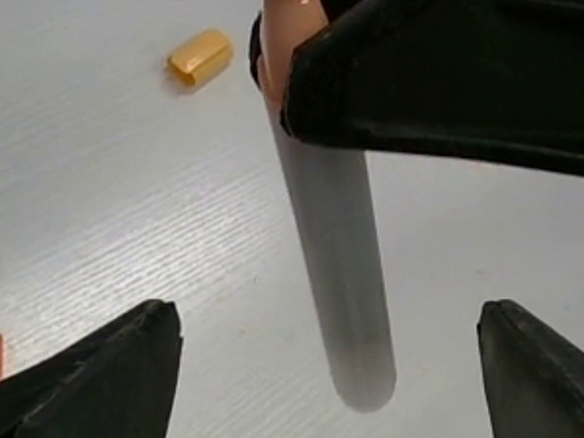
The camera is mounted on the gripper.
Query: Depth to the point at (204,306), please. (Unit: millimetres)
Result: About 411 millimetres
Query: If you measured from the camera, would the point at (559,100) or the point at (211,16) be closer?
Result: The point at (559,100)
Query: Need depth of the point at (543,421) from the camera. (Unit: millimetres)
Result: About 99 millimetres
Query: I want to know how far the point at (333,12) is from the camera. (Unit: millimetres)
Result: About 133 millimetres
